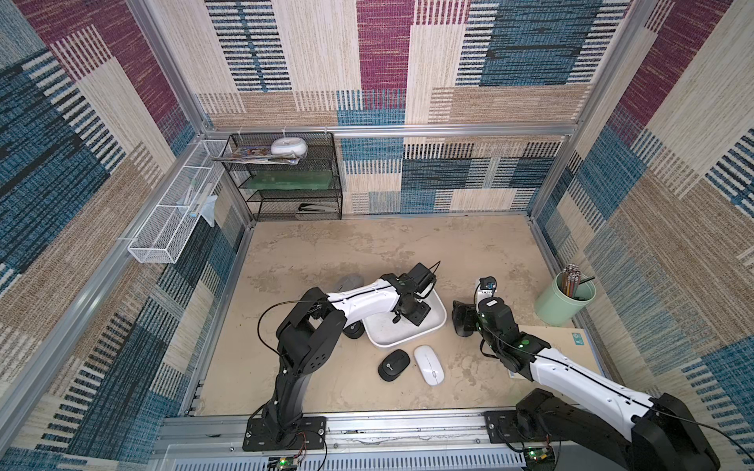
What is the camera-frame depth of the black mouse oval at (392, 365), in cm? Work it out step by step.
Actual size ≈ 10.3 cm
Edges: (381, 380), (404, 350)
Apparent size = sqrt((404 - 381)^2 + (380 - 350)^2) = 38 px
Focal length ≈ 300 px
Distance = focal length * actual size / apparent size = 300 * 10.3 / 38 = 81.3 cm
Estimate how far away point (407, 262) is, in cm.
108.5
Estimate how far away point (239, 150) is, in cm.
95.0
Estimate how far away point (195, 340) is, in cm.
90.7
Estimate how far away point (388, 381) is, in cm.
82.3
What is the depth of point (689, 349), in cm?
64.5
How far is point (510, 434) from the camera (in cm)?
73.6
